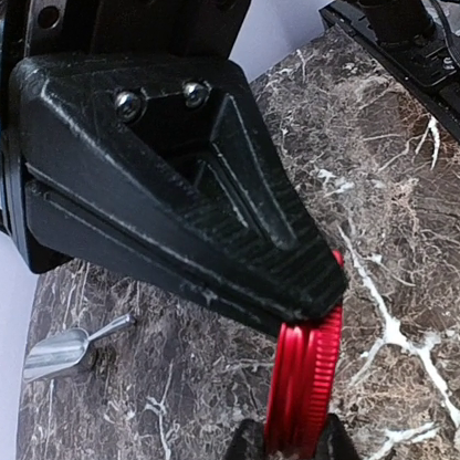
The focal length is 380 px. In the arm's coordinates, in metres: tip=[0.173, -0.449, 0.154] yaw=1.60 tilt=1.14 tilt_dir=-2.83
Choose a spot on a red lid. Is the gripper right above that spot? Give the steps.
Red lid: pixel (309, 345)
Going straight down, the gripper lands at: (417, 444)
Offset right in the picture ≈ 0.019 m, after correcting for the viewing angle (in raw pixels, the point is left of the landing spot)
Offset up in the picture ≈ 0.015 m
Picture right, in the arm's axes = (cos(yaw), sin(yaw)) = (cos(1.60), sin(1.60)) = (-0.029, 1.000)
Picture up, in the arm's axes = (-sin(yaw), cos(yaw)) = (-1.000, -0.029)
Move = offset right * picture right + offset up * picture up = 0.019 * (-0.029, 1.000) + 0.015 * (-1.000, -0.029) = (-0.016, 0.019) m
Goal = tip + move = (0.173, -0.449) + (-0.016, 0.019) = (0.157, -0.430) m
Distance to move = sqrt((-0.016)^2 + 0.019^2) = 0.025 m
Lined up (within 0.02 m)? 0.025 >= 0.02, so no
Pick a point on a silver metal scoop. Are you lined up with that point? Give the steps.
Silver metal scoop: pixel (63, 355)
Going straight down, the gripper lands at: (417, 444)
Offset right in the picture ≈ -0.363 m
Offset up in the picture ≈ 0.097 m
Picture right, in the arm's axes = (cos(yaw), sin(yaw)) = (cos(1.60), sin(1.60)) = (-0.029, 1.000)
Picture up, in the arm's axes = (-sin(yaw), cos(yaw)) = (-1.000, -0.029)
Move = offset right * picture right + offset up * picture up = -0.363 * (-0.029, 1.000) + 0.097 * (-1.000, -0.029) = (-0.086, -0.366) m
Goal = tip + move = (0.173, -0.449) + (-0.086, -0.366) = (0.087, -0.815) m
Distance to move = sqrt((-0.086)^2 + (-0.366)^2) = 0.376 m
Lined up (within 0.02 m)? 0.376 >= 0.02, so no
